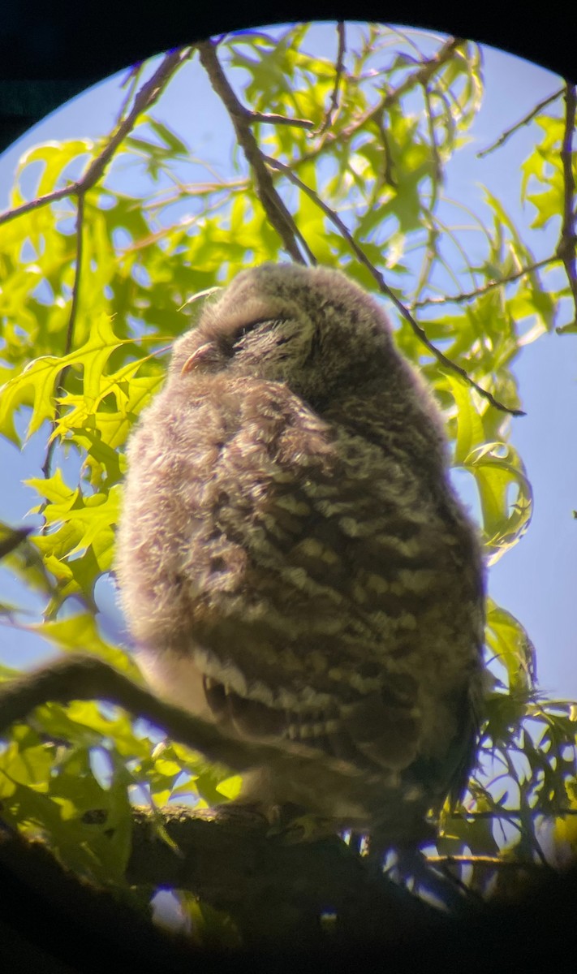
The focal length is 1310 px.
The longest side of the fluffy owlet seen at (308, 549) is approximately 287 mm.
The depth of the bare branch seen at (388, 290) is 744 mm.
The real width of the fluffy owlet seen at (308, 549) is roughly 173 mm.
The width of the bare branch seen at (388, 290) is 5 mm.
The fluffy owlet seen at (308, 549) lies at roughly 624 mm from the camera.
